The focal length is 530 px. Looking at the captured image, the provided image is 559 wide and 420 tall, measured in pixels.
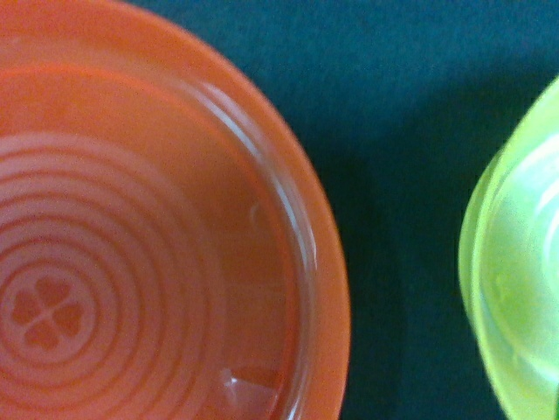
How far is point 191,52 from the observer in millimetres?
152

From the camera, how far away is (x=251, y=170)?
0.167m

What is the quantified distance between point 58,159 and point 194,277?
57 millimetres

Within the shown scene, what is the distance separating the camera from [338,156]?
17.0 cm

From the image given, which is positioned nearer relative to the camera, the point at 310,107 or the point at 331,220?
the point at 331,220

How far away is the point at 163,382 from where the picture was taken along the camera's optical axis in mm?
168

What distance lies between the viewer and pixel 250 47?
170 millimetres

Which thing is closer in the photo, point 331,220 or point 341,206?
point 331,220

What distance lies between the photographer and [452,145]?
169mm

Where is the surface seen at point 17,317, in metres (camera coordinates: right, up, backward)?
(-0.083, -0.033, -0.169)

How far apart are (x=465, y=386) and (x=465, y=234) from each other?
48 millimetres

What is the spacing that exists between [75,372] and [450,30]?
16.0 cm

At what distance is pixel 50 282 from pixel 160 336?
0.127ft

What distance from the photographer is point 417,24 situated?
0.556 ft

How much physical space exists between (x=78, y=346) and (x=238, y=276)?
2.16 inches

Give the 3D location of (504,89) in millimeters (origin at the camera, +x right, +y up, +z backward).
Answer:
(70, 38, -169)

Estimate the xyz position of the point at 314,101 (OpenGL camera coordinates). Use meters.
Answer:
(0.011, 0.035, -0.170)

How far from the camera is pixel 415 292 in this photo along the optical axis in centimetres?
16.9

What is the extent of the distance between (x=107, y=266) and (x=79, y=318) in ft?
0.061

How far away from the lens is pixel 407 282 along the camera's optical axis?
0.169 metres
